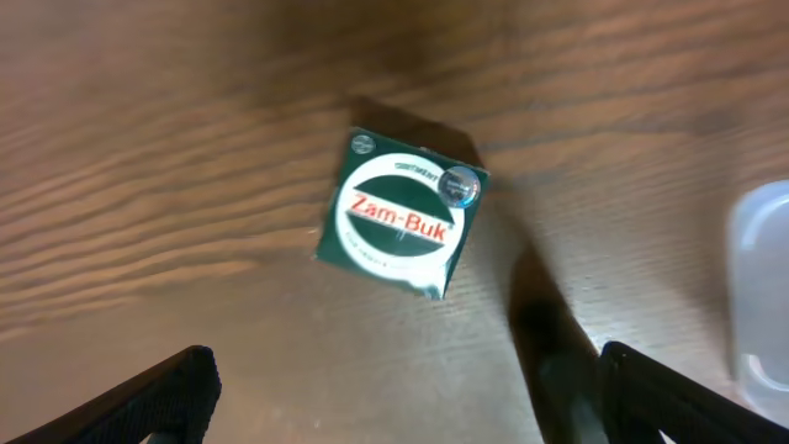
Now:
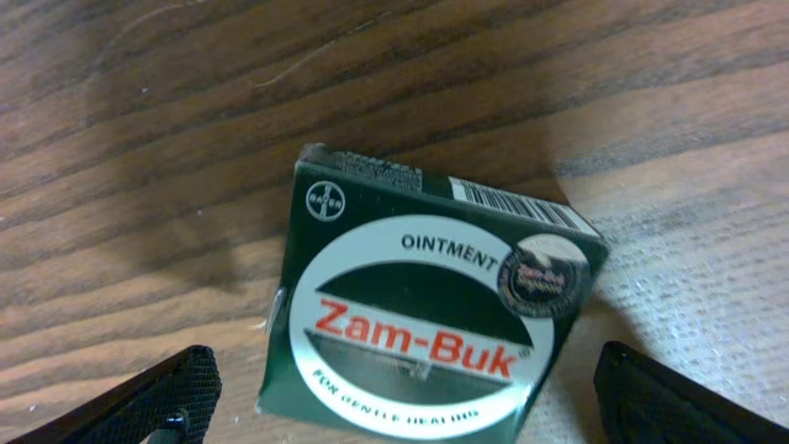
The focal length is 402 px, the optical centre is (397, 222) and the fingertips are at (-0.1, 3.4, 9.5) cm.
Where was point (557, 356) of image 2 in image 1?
[467, 231]
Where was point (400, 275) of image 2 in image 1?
[393, 182]
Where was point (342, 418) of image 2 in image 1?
[357, 263]
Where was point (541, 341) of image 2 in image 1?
[458, 220]
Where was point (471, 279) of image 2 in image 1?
[425, 185]
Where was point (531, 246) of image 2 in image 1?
[453, 171]
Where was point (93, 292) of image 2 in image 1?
[219, 207]
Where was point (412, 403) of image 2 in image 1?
[394, 255]
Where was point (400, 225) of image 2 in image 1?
[394, 157]
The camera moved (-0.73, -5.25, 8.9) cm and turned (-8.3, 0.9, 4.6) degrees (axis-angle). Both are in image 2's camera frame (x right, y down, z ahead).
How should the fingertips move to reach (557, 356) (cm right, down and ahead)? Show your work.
Same point in image 1: (467, 231)
Lens distortion: small
Corrected for the turn = (467, 231) rotated by (8.3, -0.9, -4.6) degrees = (459, 167)
Parallax in y = 167 - 356 = -189 px
Pixels from centre = 167 - 222 = -55 px
Depth = (focal length * move down - pixels from centre * move ahead) / parallax = (402 * (-5.25) - (-55) * 8.9) / (-189) = (-2110.5 - (-489.5)) / (-189) = -1621 / (-189) = 8.6 cm
Right of the camera = (x - centre x) * depth / focal length = (557 - 397) * 8.6 / 402 = 3.4 cm
Down from the camera = (y - centre y) * depth / focal length = (356 - 222) * 8.6 / 402 = 2.9 cm
From the fingertips = (right, down, depth) - fingertips = (3.4, 2.9, 8.6) - (-0.1, 3.4, 9.5) = (3.5, -0.5, -0.9) cm
Between the fingers? maybe
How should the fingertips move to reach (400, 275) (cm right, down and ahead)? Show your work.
Same point in image 1: (393, 182)
Lens distortion: small
Corrected for the turn = (393, 182) rotated by (8.3, -0.9, -4.6) degrees = (381, 123)
Parallax in y = 123 - 275 = -152 px
Pixels from centre = 123 - 222 = -99 px
Depth = (focal length * move down - pixels from centre * move ahead) / parallax = (402 * (-5.25) - (-99) * 8.9) / (-152) = (-2110.5 - (-881.1)) / (-152) = -1229.4 / (-152) = 8.1 cm
Right of the camera = (x - centre x) * depth / focal length = (400 - 397) * 8.1 / 402 = 0.1 cm
Down from the camera = (y - centre y) * depth / focal length = (275 - 222) * 8.1 / 402 = 1.1 cm
From the fingertips = (right, down, depth) - fingertips = (0.1, 1.1, 8.1) - (-0.1, 3.4, 9.5) = (0.2, -2.3, -1.4) cm
Between the fingers? no
